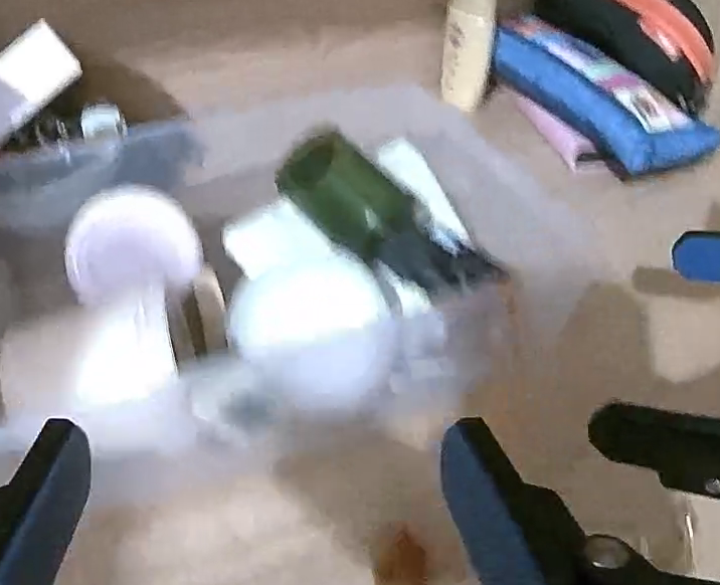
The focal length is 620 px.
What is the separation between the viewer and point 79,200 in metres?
0.289

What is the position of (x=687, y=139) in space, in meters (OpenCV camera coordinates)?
(0.233, -0.103, 0.382)

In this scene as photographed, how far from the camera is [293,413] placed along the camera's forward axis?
8.55 inches

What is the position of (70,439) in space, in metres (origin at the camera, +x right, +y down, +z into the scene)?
(-0.050, 0.027, 0.099)

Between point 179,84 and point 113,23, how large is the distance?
0.066 metres

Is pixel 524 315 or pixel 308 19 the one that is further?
pixel 308 19

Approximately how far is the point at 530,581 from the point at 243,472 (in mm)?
177

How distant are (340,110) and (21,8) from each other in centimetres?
20.3

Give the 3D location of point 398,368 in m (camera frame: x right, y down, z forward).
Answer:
(0.014, 0.028, 0.226)

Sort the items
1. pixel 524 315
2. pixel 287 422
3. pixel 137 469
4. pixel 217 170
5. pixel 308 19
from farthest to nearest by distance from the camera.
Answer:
pixel 308 19 → pixel 217 170 → pixel 524 315 → pixel 287 422 → pixel 137 469

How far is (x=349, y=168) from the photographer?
0.838 ft

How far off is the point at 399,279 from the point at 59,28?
26.2cm

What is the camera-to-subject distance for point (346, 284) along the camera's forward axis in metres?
0.236

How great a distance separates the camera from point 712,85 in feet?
1.339

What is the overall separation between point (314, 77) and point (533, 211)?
0.785 feet

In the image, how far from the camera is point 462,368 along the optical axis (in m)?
0.251

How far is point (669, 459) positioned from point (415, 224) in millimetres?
153

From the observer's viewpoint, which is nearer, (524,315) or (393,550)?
(393,550)

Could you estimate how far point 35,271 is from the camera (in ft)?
0.981

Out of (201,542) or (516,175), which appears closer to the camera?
(201,542)

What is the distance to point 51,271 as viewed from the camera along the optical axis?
0.304m

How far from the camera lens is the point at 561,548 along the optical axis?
7.9 cm

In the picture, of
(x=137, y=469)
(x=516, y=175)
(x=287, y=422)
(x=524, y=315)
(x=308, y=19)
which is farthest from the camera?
(x=308, y=19)
